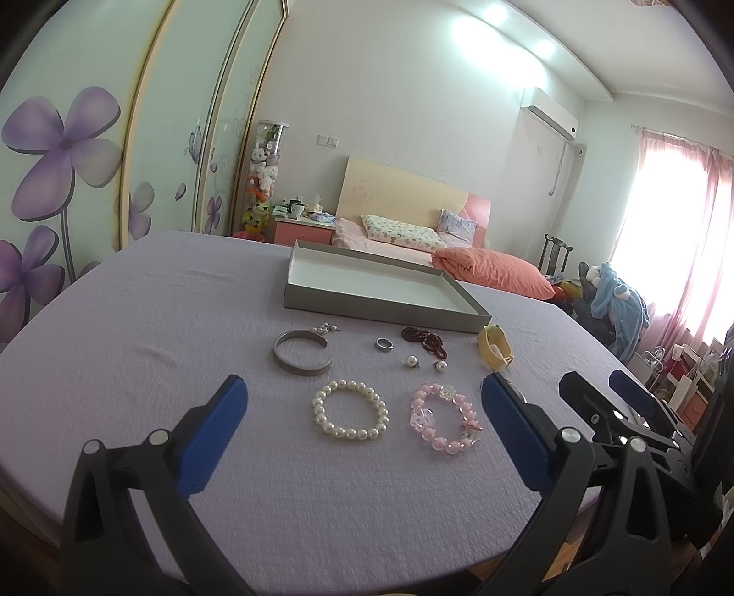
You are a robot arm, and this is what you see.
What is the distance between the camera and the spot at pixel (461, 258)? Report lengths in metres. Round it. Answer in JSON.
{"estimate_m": 1.57}
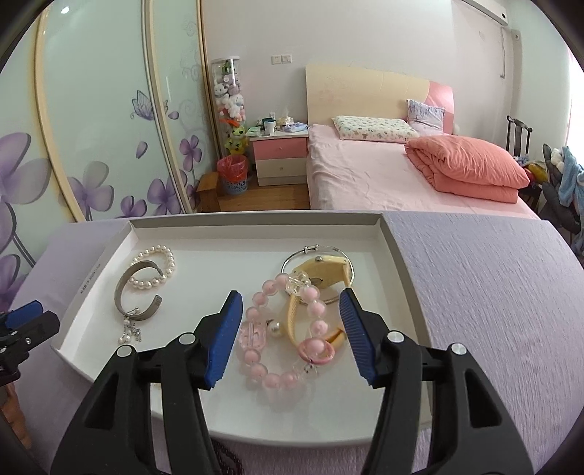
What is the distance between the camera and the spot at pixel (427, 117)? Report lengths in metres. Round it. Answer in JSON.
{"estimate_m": 1.55}
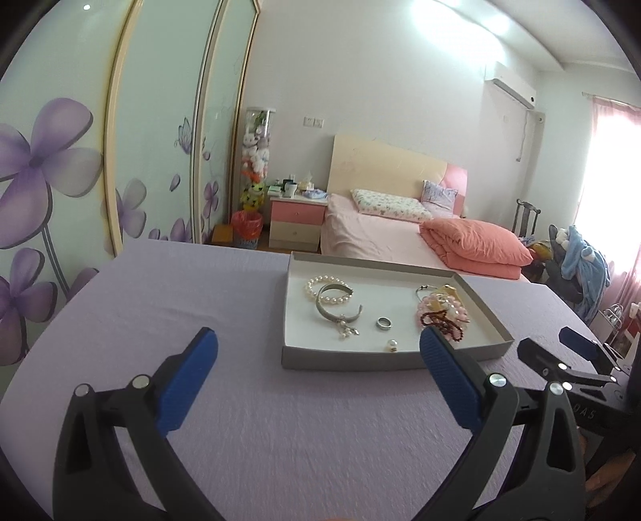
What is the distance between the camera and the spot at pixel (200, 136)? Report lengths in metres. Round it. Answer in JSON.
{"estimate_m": 1.17}
